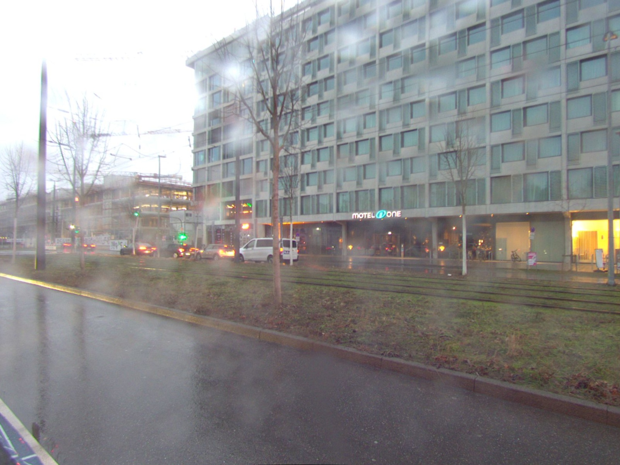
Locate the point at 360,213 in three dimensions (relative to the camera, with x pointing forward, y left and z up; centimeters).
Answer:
(4373, -567, 210)

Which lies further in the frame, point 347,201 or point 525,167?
point 347,201

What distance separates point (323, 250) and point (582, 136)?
1486 inches

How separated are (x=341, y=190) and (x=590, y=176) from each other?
2365 cm

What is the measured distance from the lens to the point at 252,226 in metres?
59.2

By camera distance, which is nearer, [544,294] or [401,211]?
[544,294]

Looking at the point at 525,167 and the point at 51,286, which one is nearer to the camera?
the point at 51,286

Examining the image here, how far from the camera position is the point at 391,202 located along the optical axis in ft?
135

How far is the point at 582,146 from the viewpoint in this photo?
102ft

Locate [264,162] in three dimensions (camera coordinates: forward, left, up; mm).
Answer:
(54721, 6502, 9658)

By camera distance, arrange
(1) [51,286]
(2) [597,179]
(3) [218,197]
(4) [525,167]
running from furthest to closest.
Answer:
(3) [218,197]
(4) [525,167]
(2) [597,179]
(1) [51,286]

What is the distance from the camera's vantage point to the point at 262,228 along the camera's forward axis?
188 feet

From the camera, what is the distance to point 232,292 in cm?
1003

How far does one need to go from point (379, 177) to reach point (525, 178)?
46.6 ft

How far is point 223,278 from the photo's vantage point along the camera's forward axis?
1411 cm

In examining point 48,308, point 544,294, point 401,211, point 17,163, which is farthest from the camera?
point 401,211

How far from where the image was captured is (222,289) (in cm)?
1075

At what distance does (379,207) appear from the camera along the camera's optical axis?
42.6 metres

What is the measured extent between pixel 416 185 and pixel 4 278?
34.3m

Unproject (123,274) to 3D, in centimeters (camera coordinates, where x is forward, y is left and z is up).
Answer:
(1581, 769, -168)

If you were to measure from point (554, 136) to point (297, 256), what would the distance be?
23591mm

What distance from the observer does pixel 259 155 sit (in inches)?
2173

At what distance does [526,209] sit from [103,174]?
32.0 meters
